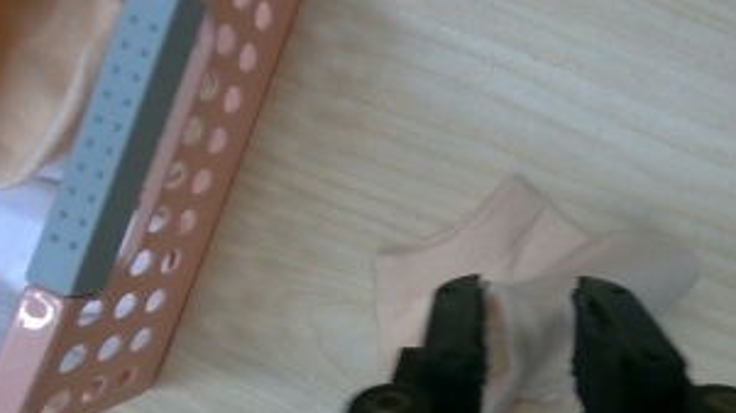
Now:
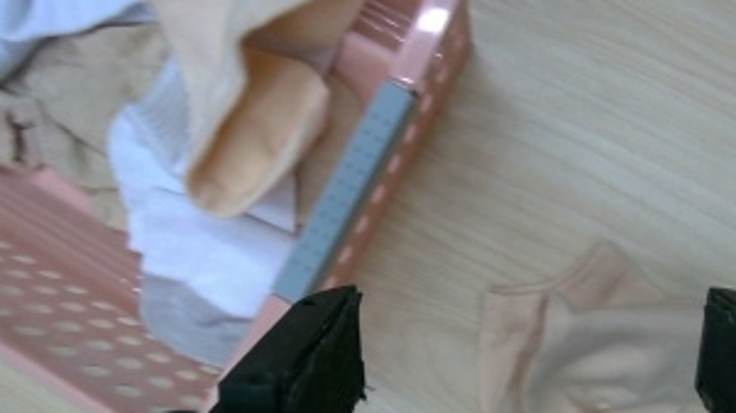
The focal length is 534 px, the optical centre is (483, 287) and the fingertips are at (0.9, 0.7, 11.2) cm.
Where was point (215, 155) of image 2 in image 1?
out of view
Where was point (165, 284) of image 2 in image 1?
out of view
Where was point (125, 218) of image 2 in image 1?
out of view
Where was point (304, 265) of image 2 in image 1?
[67, 240]
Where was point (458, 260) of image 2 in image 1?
[338, 215]
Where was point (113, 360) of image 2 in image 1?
out of view
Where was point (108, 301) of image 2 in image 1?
out of view
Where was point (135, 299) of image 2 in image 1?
out of view
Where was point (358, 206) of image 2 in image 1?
[158, 154]
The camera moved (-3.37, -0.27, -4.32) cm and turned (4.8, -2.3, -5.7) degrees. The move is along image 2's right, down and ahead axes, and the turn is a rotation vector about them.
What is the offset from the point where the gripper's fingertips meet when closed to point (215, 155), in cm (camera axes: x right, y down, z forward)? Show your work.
Match in image 1: out of view, so can't triangulate
Estimated depth: about 21.7 cm
Right of the camera = (x - centre x) * depth / focal length = (215 - 483) * 21.7 / 534 = -10.9 cm
Down from the camera = (y - centre y) * depth / focal length = (155 - 287) * 21.7 / 534 = -5.4 cm
Offset = (right, down, depth) - fingertips = (-10.9, -5.4, 21.7) - (0.9, 0.7, 11.2) = (-11.8, -6.1, 10.5) cm
Between the fingers? no
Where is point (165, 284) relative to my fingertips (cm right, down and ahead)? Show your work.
Match in image 1: out of view, so can't triangulate
Estimated depth: about 25.0 cm
Right of the camera = (x - centre x) * depth / focal length = (165 - 483) * 25.0 / 534 = -14.9 cm
Down from the camera = (y - centre y) * depth / focal length = (284 - 287) * 25.0 / 534 = -0.1 cm
Offset = (right, down, depth) - fingertips = (-14.9, -0.1, 25.0) - (0.9, 0.7, 11.2) = (-15.8, -0.8, 13.8) cm
Between the fingers? no
